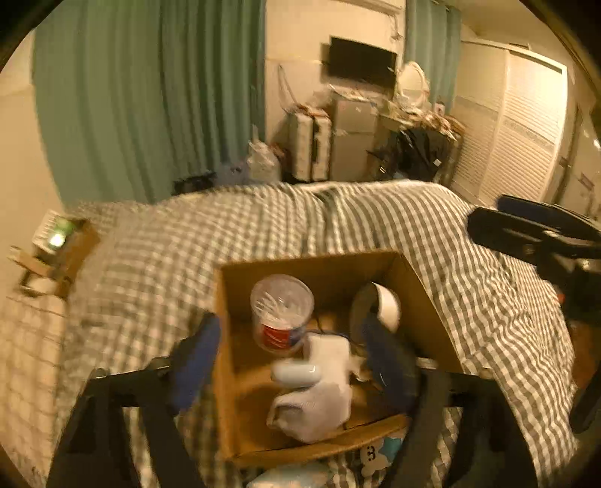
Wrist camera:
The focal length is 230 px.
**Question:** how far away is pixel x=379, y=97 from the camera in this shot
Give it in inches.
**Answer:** 70.7 inches

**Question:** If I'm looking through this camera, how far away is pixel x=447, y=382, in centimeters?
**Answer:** 6.6 centimeters

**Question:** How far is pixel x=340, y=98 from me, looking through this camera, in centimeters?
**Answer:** 154.8 centimeters

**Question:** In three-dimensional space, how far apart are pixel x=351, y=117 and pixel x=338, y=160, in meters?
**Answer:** 0.404 meters

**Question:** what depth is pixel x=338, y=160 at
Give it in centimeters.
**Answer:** 185.7 centimeters

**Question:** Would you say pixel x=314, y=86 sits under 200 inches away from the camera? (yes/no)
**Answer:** Yes

